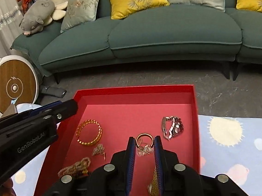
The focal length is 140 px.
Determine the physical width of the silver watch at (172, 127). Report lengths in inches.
It's about 1.4 in across.
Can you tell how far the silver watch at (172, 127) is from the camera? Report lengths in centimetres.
About 22.5 cm.
